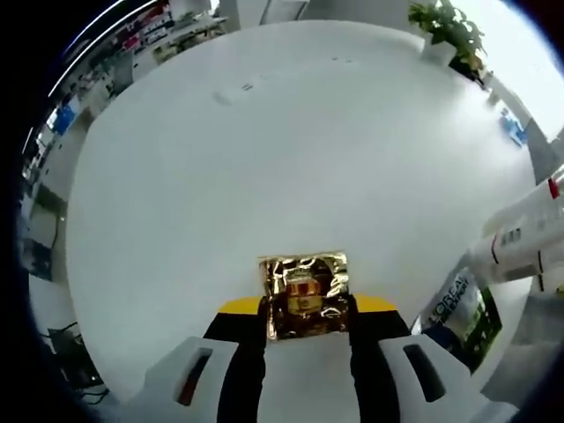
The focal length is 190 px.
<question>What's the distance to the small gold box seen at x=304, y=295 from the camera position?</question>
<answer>5.1 in</answer>
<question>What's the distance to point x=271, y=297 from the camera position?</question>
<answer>5.1 in</answer>
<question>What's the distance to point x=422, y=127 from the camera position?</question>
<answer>8.2 in</answer>
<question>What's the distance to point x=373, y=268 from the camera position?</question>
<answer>5.6 in</answer>
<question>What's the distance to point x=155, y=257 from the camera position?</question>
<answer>5.4 in</answer>
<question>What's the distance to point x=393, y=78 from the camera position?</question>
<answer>10.3 in</answer>
